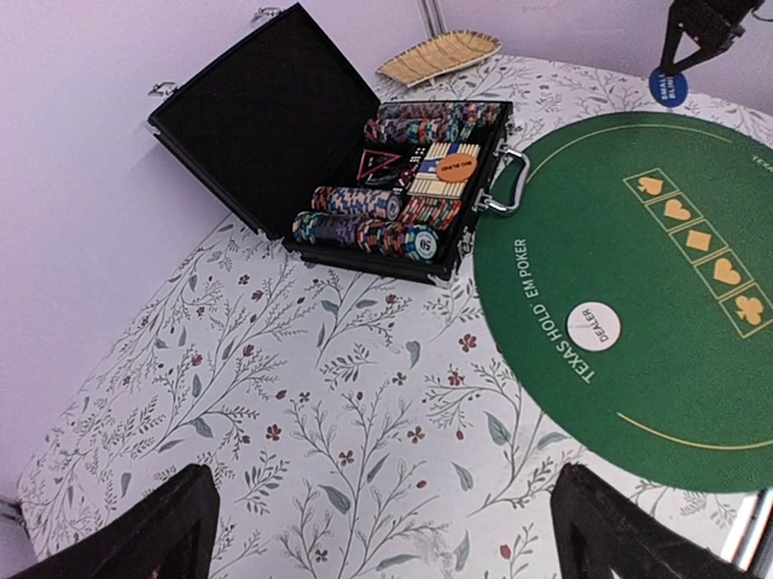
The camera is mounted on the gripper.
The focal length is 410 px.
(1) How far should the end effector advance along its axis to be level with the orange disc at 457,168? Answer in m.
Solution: 0.402 metres
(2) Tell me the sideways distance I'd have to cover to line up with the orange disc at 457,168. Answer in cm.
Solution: right by 8.2 centimetres
